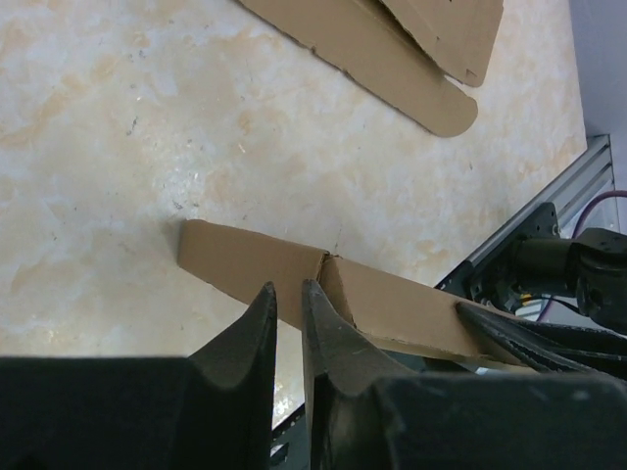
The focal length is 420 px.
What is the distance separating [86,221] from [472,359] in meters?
0.203

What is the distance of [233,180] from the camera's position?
275 mm

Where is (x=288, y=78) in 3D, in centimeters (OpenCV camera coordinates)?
(-1.8, -11.0, 29.6)

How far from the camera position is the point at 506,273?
47.5cm

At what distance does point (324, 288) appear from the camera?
5.99 inches

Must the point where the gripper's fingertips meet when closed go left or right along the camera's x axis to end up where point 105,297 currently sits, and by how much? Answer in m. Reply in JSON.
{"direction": "left", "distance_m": 0.108}

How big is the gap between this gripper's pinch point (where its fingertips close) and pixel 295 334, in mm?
175

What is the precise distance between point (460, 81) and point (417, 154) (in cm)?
7.9

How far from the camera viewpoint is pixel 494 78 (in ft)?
1.510

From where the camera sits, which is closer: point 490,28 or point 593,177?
point 490,28

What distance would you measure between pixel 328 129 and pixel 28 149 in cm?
19.8

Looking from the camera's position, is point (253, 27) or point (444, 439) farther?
point (253, 27)

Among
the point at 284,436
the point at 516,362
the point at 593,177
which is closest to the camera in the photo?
the point at 516,362

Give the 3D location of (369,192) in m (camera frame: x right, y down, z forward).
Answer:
(0.046, -0.035, 0.354)

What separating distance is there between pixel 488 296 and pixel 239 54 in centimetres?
35.2

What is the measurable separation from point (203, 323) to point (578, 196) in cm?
56.8

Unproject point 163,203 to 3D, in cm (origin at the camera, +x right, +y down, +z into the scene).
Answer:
(-9.0, -1.9, 24.7)

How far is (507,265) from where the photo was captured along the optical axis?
1.570 feet

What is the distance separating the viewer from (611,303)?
0.392 metres

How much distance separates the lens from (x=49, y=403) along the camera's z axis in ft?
0.101

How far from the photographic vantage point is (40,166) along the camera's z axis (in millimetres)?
206

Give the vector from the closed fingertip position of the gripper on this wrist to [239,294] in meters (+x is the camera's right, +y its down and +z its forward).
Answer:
(-0.025, 0.007, 0.040)

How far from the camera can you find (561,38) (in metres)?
0.551

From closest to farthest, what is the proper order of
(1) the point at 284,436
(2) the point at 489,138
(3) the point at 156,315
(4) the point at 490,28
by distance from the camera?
(3) the point at 156,315, (1) the point at 284,436, (4) the point at 490,28, (2) the point at 489,138

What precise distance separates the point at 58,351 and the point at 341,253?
0.205 m

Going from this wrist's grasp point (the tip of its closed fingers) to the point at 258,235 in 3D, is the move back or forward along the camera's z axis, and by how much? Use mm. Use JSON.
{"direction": "forward", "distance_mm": 32}

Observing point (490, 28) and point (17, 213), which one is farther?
point (490, 28)
